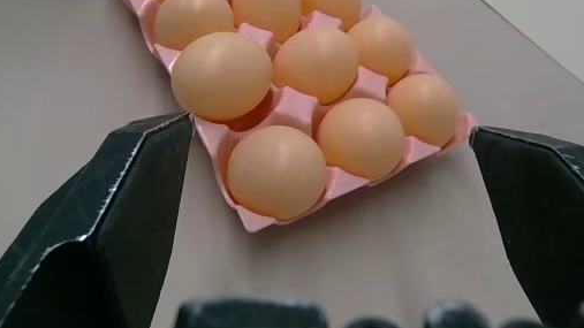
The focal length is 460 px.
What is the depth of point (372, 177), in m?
0.205
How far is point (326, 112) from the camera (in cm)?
22.7
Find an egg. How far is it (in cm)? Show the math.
Location: (278, 174)
Edges: (234, 150), (322, 194)
Size in pixels = √((322 − 234)² + (194 − 150)²) = 98 px
Actual size ≈ 4.0 cm
Distance from the camera = focal length × actual size / size in pixels = 460 × 4.0 / 98 = 18.8 cm
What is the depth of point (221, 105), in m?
0.198
